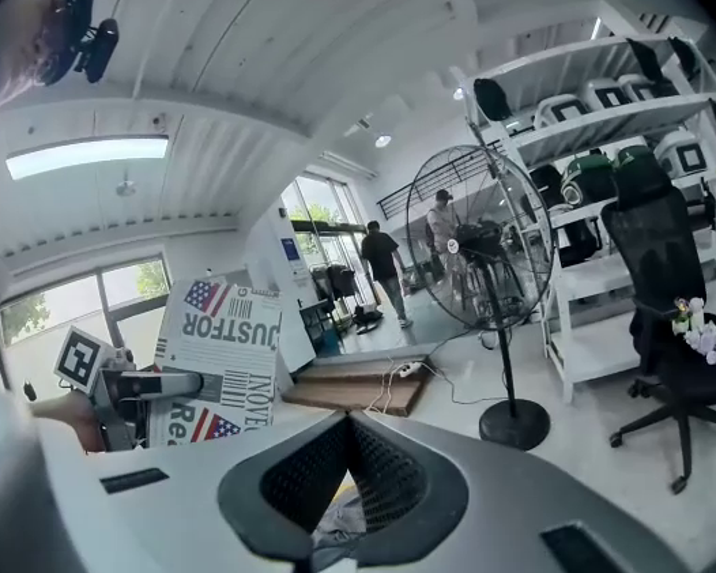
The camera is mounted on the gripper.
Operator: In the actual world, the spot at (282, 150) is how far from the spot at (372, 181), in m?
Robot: The segment joining the spot at (282, 150) and the spot at (372, 181) has a length of 6.36 m.
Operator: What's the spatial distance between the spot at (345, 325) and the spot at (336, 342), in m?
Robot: The straight-line distance between the spot at (345, 325) and the spot at (336, 342) is 1.07 m.
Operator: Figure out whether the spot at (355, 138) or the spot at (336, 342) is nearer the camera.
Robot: Of the spot at (336, 342) and the spot at (355, 138), the camera is closer to the spot at (336, 342).
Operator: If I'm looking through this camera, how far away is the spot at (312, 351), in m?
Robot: The estimated depth of the spot at (312, 351) from the camera is 2.98 m.
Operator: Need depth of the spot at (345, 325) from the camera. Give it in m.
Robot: Measured from the camera, the spot at (345, 325) is 4.36 m away.
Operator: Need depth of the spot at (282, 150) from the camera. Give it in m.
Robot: The image puts the spot at (282, 150) at a depth of 2.13 m.
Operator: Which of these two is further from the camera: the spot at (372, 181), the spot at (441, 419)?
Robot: In this photo, of the spot at (372, 181) and the spot at (441, 419), the more distant one is the spot at (372, 181).
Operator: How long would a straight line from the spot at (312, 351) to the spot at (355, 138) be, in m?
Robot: The estimated distance from the spot at (355, 138) to the spot at (312, 351) is 6.46 m.
